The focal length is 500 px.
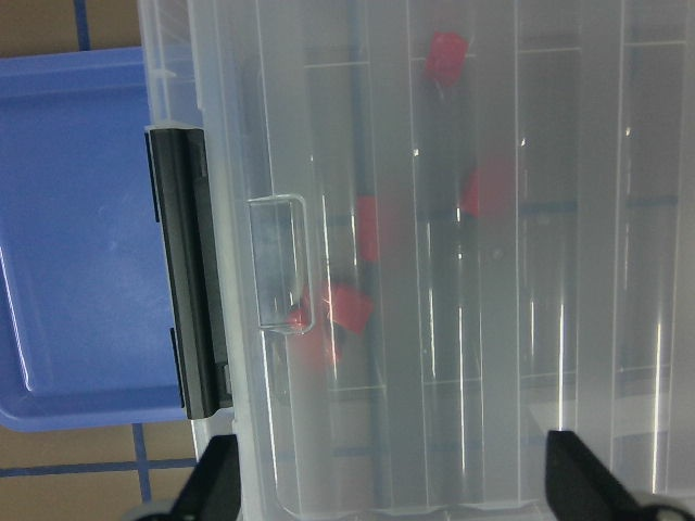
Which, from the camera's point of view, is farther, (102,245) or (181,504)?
(102,245)

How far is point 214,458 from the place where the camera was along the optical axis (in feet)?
0.424

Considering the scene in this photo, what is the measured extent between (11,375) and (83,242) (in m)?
0.145

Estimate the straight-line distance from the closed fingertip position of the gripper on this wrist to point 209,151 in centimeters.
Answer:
20.6

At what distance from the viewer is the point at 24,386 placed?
1.578 feet

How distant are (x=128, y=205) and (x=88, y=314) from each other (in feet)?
0.364

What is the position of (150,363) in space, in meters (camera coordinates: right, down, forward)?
(-0.191, 0.096, 0.482)

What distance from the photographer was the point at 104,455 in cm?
50.1

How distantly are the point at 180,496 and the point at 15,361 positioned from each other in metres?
0.460

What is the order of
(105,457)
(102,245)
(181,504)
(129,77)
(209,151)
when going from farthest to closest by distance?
(105,457)
(102,245)
(129,77)
(209,151)
(181,504)

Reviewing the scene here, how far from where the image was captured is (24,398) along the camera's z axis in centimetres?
47.7

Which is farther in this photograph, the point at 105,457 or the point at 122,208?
the point at 105,457

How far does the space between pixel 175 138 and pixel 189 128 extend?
0.011 meters

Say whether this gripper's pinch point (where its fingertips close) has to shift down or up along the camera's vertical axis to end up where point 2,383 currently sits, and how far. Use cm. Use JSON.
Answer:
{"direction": "down", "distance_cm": 5.5}

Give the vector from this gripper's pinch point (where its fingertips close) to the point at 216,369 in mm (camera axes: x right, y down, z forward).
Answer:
(-96, 9, 153)

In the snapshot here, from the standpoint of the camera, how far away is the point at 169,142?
0.284 m

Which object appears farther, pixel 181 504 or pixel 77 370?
pixel 77 370

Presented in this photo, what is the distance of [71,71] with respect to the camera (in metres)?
0.414

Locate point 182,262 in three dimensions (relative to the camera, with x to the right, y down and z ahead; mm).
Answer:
(-98, 0, 296)

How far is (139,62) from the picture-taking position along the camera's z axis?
0.410m

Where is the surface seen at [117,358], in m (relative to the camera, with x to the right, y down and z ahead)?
(-0.222, 0.092, 0.480)

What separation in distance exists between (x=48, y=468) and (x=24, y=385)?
9.1 cm

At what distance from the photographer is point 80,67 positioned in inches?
16.25

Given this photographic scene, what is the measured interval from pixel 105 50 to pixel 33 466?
1.331 feet

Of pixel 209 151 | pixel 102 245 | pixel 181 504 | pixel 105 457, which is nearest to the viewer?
pixel 181 504

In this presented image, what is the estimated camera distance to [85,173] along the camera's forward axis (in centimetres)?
45.0

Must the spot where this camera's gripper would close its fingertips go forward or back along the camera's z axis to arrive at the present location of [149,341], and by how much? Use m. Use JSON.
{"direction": "forward", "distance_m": 0.317}
